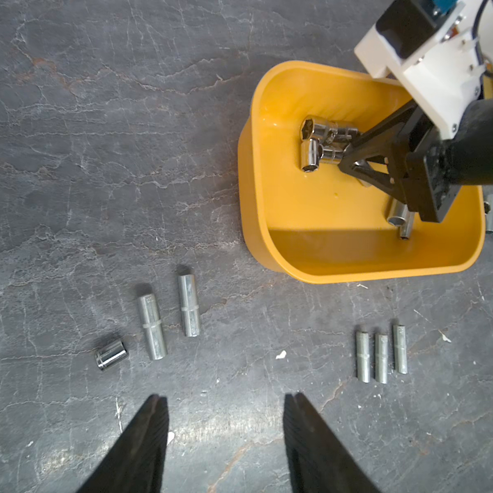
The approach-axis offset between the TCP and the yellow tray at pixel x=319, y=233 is 19.7cm.
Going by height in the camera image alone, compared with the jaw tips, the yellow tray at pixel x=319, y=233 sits higher.
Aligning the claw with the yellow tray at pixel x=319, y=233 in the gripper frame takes 9.7cm right and 2.6cm down.
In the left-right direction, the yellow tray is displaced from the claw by 9.7cm right.
